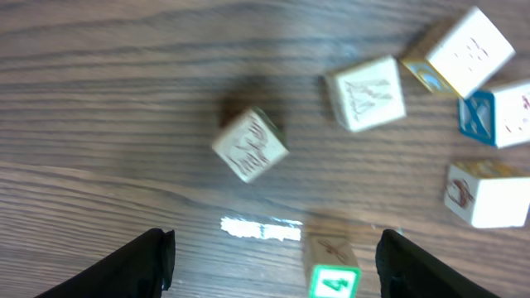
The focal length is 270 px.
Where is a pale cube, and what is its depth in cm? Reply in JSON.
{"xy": [363, 86], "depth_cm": 13.5}
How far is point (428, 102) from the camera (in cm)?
16.7
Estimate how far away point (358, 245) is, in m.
0.20
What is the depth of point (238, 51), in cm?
15.9
